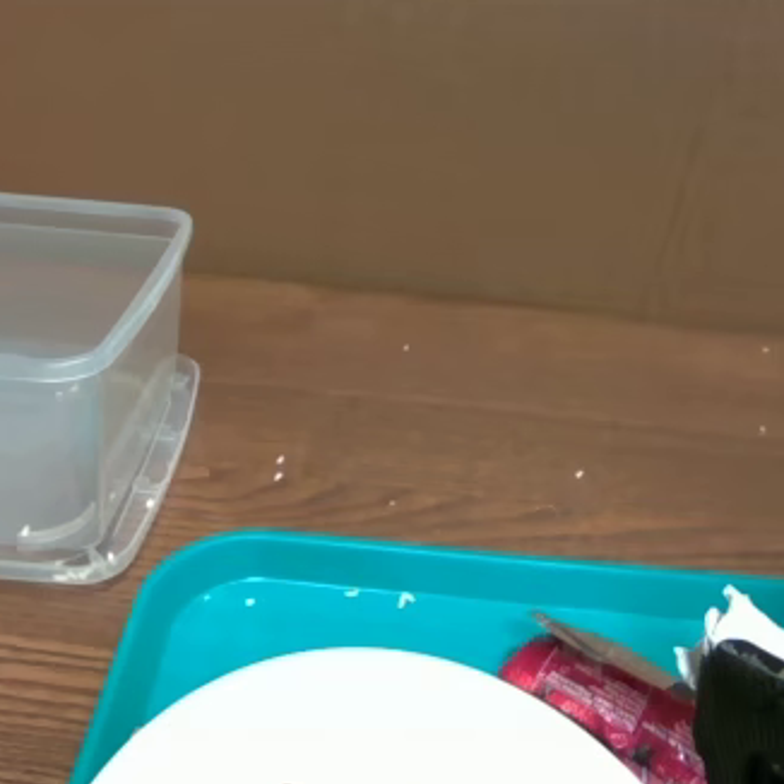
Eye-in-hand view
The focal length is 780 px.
Query: would 40 cm of forward travel leave the gripper short of the teal tray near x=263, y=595
Return JSON.
Result: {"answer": false}
Query: Give the two-axis move, ignoring depth, that centers the gripper on the white plate near x=390, y=729. [centimeters] Round it. Return JSON. Positive means right and down.
Result: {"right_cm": 2, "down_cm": 14}
Query: Left/right offset of the teal tray with respect to the end effector? [centimeters] Round it. Return JSON. Use signs: + is right.
Result: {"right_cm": -3}
Query: Is the red wrapper near x=638, y=715 inside 10 cm of the manipulator's finger tips? Return JSON.
Result: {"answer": false}
Query: How far must I push the gripper forward so the fingertips line up with the white plate near x=390, y=729? [centimeters] Round it. Return JSON.
Result: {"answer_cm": 11}
